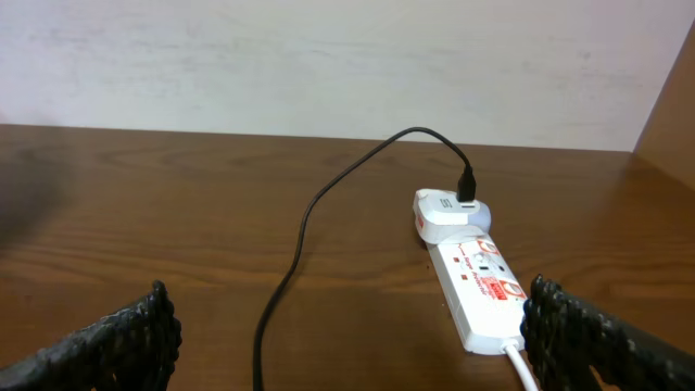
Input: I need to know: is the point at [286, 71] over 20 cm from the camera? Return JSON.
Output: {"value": true}
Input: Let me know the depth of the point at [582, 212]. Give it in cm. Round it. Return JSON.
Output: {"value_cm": 45}
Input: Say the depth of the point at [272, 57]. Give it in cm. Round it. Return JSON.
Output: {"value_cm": 54}
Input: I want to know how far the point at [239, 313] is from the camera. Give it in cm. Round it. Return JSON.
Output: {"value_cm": 29}
